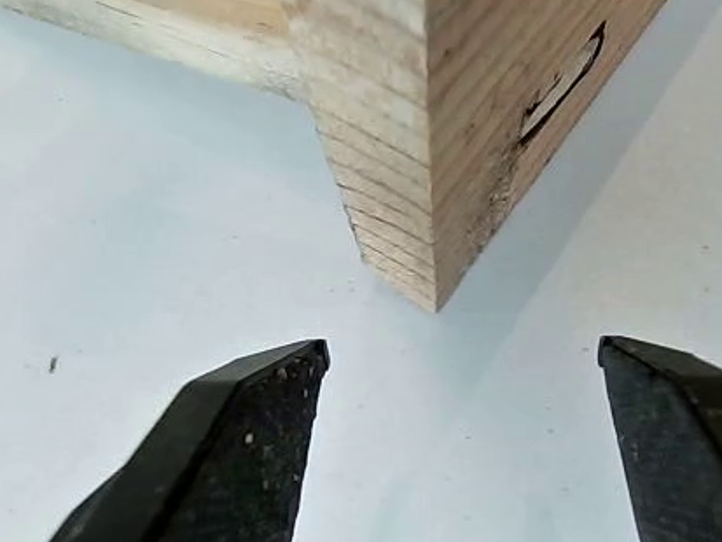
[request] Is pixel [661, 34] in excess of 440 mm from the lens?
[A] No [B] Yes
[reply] [A]
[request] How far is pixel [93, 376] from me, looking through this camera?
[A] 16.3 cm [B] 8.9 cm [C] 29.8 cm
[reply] [A]
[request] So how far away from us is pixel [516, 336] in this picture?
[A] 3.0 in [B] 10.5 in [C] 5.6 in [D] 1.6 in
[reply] [C]
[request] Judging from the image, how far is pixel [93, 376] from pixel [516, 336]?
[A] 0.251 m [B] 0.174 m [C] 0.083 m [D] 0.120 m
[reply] [D]
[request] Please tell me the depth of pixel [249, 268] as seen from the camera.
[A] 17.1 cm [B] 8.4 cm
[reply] [A]
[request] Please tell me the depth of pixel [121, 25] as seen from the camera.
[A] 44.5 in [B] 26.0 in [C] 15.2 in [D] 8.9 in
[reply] [D]
